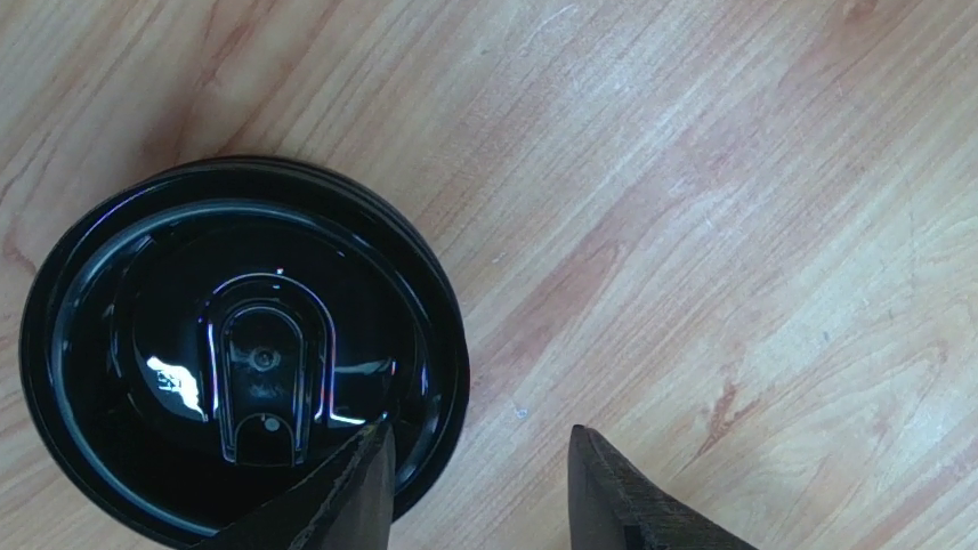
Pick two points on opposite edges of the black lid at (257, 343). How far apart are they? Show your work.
Actual span ≈ 9.0 cm
Edge pixels: (23, 377), (459, 315)
Span in pixels = sqrt((459 - 23)^2 + (377 - 315)^2) = 440 px
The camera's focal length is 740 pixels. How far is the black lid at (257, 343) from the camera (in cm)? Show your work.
Distance = focal length * actual span / span in pixels = 740 * 9.0 / 440 = 15.1 cm
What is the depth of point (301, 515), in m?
0.10
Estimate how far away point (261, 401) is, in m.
0.17
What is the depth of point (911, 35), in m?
0.19
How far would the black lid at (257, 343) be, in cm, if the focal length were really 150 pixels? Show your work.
Distance = focal length * actual span / span in pixels = 150 * 9.0 / 440 = 3.1 cm
